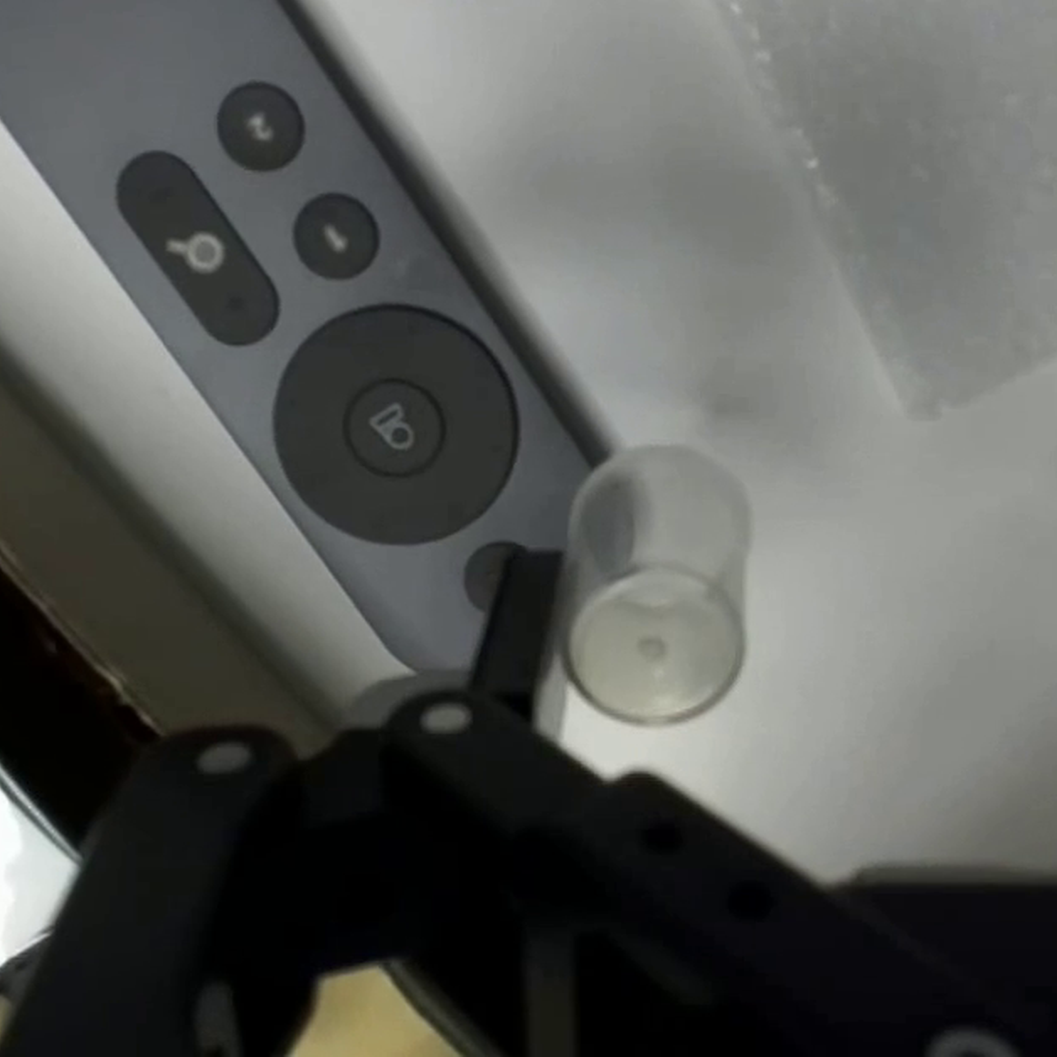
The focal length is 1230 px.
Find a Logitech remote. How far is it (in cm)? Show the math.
Pixel: (236, 224)
Edges: (152, 327), (384, 159)
Span in pixels = √((384 − 152)² + (327 − 159)²) = 286 px
Actual span ≈ 4.5 cm
Depth = focal length × actual span / span in pixels = 1230 × 4.5 / 286 = 19.4 cm
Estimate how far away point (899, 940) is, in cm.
7.8
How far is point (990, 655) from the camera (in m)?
0.21
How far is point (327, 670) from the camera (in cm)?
21.0
